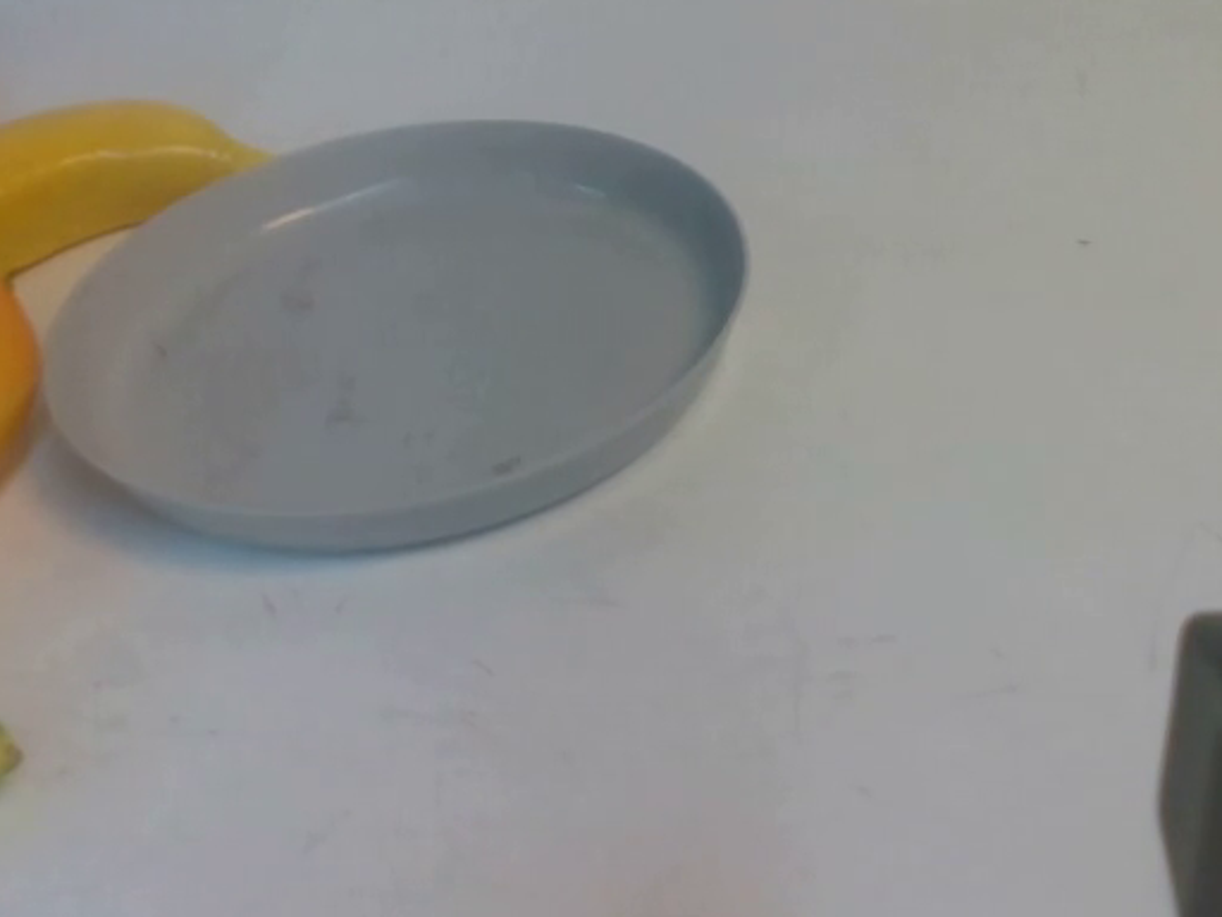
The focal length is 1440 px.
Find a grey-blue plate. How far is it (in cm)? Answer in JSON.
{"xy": [409, 330], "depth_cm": 42.2}
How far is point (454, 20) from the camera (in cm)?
60.8
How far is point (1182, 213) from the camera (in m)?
0.45
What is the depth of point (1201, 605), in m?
0.32
